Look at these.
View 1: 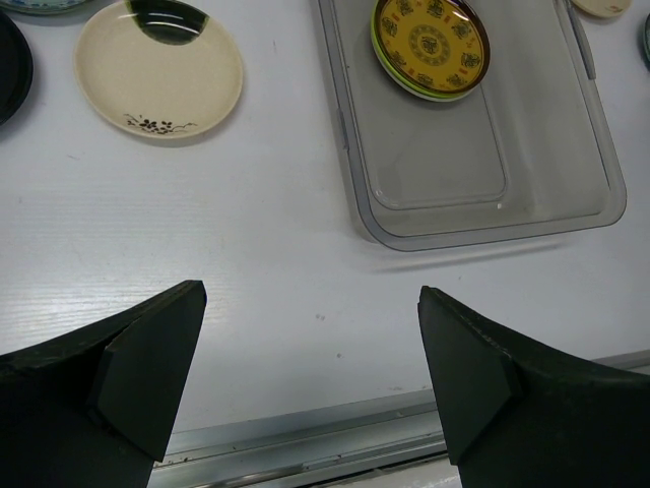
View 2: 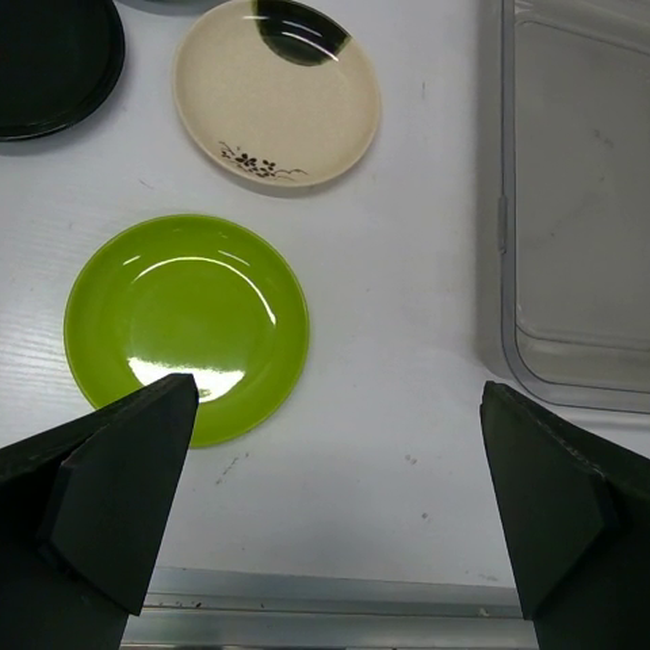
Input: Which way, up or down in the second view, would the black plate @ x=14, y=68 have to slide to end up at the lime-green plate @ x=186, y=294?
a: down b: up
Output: a
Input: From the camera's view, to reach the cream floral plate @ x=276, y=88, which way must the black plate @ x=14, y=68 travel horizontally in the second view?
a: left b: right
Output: b
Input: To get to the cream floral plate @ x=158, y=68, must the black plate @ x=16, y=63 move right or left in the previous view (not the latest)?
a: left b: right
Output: b
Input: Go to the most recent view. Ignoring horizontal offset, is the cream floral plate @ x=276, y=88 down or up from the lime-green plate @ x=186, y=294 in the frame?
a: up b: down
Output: a
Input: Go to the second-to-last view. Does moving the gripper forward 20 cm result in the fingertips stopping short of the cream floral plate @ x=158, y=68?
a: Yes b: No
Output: a
